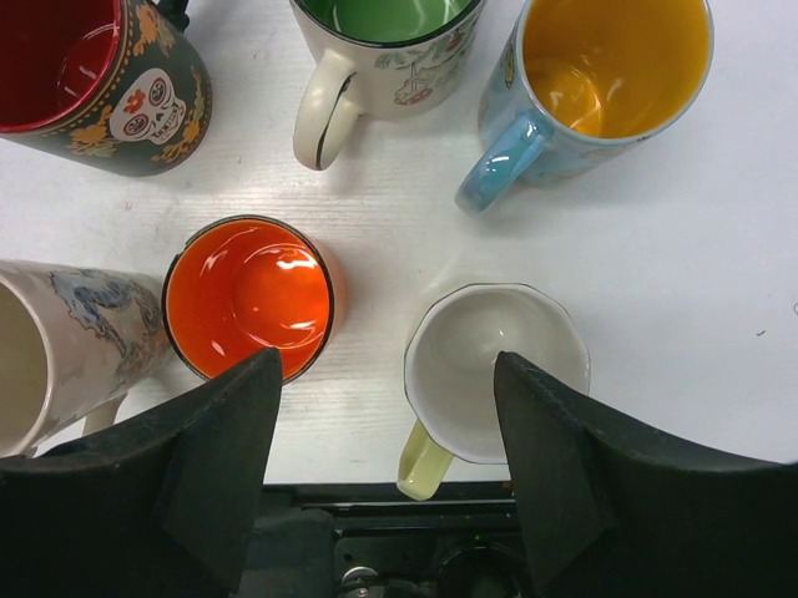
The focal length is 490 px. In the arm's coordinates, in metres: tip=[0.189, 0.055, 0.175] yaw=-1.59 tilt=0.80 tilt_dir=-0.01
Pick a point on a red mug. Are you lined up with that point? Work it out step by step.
Red mug: at (106, 86)
Spot straight below the gripper: (395, 307)
Offset right in the picture ≈ -0.126 m
Offset up in the picture ≈ 0.108 m
Picture right, in the arm's axes = (cos(yaw), sin(yaw)) = (cos(-1.59), sin(-1.59)) = (-0.019, -1.000)
Picture up, in the arm's axes = (-sin(yaw), cos(yaw)) = (1.000, -0.019)
Move = offset right × picture right + offset up × picture up = -0.126 × (-0.019, -1.000) + 0.108 × (1.000, -0.019) = (0.110, 0.124) m
New position = tip + move = (0.189, 0.055) + (0.110, 0.124) = (0.299, 0.179) m
Distance to move = √(0.110² + 0.124²) = 0.166 m
Lined up (within 0.02 m)? 0.166 ≥ 0.02, so no
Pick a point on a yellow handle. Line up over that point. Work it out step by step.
Yellow handle: at (425, 461)
Spot straight below the gripper: (395, 307)
Offset right in the picture ≈ 0.016 m
Offset up in the picture ≈ -0.065 m
Picture right, in the arm's axes = (cos(yaw), sin(yaw)) = (cos(-1.59), sin(-1.59)) = (-0.019, -1.000)
Picture up, in the arm's axes = (-sin(yaw), cos(yaw)) = (1.000, -0.019)
Move = offset right × picture right + offset up × picture up = 0.016 × (-0.019, -1.000) + (-0.065) × (1.000, -0.019) = (-0.065, -0.015) m
New position = tip + move = (0.189, 0.055) + (-0.065, -0.015) = (0.124, 0.040) m
Distance to move = √((-0.065)² + (-0.015)²) = 0.067 m
Lined up already (within 0.02 m)? 0.067 ≥ 0.02, so no
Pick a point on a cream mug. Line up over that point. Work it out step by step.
Cream mug: at (84, 335)
Spot straight below the gripper: (395, 307)
Offset right in the picture ≈ -0.136 m
Offset up in the picture ≈ -0.003 m
Picture right, in the arm's axes = (cos(yaw), sin(yaw)) = (cos(-1.59), sin(-1.59)) = (-0.019, -1.000)
Picture up, in the arm's axes = (-sin(yaw), cos(yaw)) = (1.000, -0.019)
Move = offset right × picture right + offset up × picture up = -0.136 × (-0.019, -1.000) + (-0.003) × (1.000, -0.019) = (0.000, 0.136) m
New position = tip + move = (0.189, 0.055) + (0.000, 0.136) = (0.189, 0.191) m
Distance to move = √(0.000² + 0.136²) = 0.136 m
Lined up already (within 0.02 m)? 0.136 ≥ 0.02, so no
